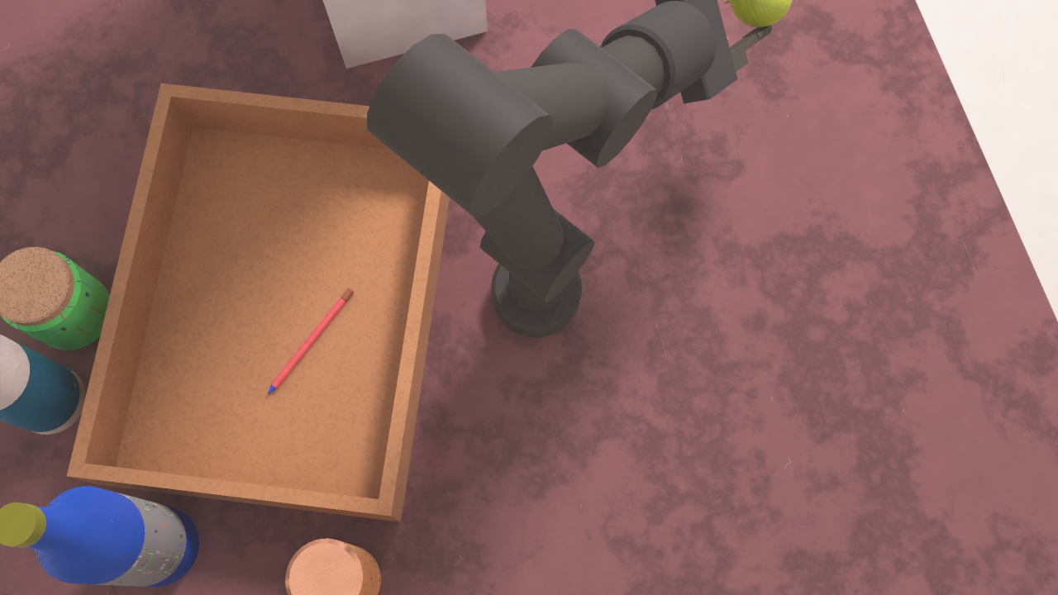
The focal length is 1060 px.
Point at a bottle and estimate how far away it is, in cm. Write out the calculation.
Location: (103, 538)
Edge pixels: (97, 583), (101, 488)
Size in the image = √((101 - 97)² + (583 - 488)²) = 95 px
True size ≈ 7.4 cm
Distance from the camera = focal length × true size / size in the image = 1060 × 7.4 / 95 = 82.6 cm
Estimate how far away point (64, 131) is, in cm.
114.3
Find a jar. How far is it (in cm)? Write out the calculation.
Location: (51, 298)
Edge pixels: (30, 335), (70, 260)
Size in the image = √((70 - 30)² + (335 - 260)²) = 85 px
True size ≈ 7.9 cm
Distance from the camera = focal length × true size / size in the image = 1060 × 7.9 / 85 = 98.5 cm
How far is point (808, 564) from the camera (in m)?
1.017
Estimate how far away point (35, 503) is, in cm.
103.3
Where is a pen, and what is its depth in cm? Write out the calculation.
Location: (311, 340)
Edge pixels: (268, 393), (350, 290)
Size in the image = √((350 - 268)² + (393 - 290)²) = 132 px
True size ≈ 13.2 cm
Distance from the camera = focal length × true size / size in the image = 1060 × 13.2 / 132 = 106.0 cm
